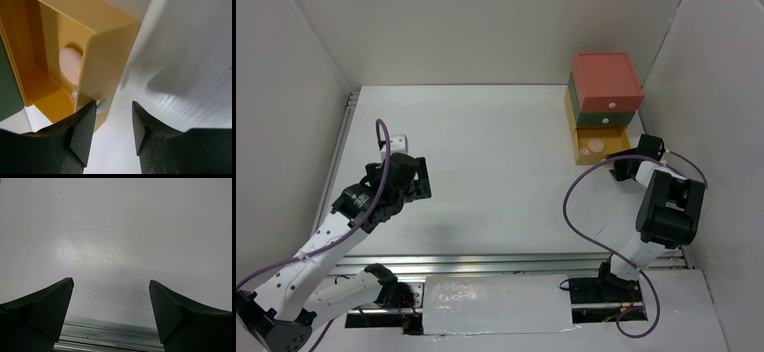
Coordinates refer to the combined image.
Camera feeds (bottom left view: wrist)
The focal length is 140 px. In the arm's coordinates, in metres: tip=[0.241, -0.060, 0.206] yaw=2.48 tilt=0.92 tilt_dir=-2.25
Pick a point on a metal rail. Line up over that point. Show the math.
Metal rail: at (108, 331)
Going straight down, the gripper lands at: (111, 276)
Error right in the picture ≈ -0.007 m
Error up in the picture ≈ -0.141 m
Picture right, in the arm's axes = (cos(yaw), sin(yaw)) = (cos(2.48), sin(2.48)) = (-0.789, 0.614)
Picture up, in the arm's axes = (-sin(yaw), cos(yaw)) = (-0.614, -0.789)
Move = error right × picture right + error up × picture up = -0.007 × (-0.789, 0.614) + (-0.141) × (-0.614, -0.789) = (0.092, 0.107) m
New position = tip + move = (0.241, -0.060) + (0.092, 0.107) = (0.333, 0.047) m
Length of the move = √(0.092² + 0.107²) = 0.141 m
Lined up before moving (within 0.02 m)? 0.141 ≥ 0.02, so no
